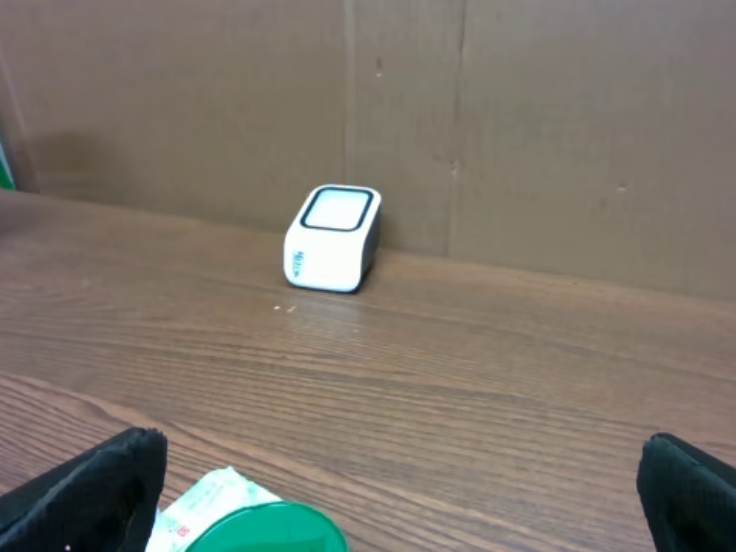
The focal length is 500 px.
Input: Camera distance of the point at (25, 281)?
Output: Somewhere near 593 millimeters.
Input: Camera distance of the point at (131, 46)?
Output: Somewhere near 738 millimeters.
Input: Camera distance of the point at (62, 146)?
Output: Somewhere near 875 millimeters.
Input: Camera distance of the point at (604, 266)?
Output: Somewhere near 584 millimeters.
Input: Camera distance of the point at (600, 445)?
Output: Somewhere near 349 millimeters.
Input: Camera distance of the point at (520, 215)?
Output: Somewhere near 602 millimeters.
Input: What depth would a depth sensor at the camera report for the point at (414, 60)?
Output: The camera is 579 millimeters from the point at (414, 60).
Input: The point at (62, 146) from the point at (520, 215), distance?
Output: Around 770 millimeters, point to point.
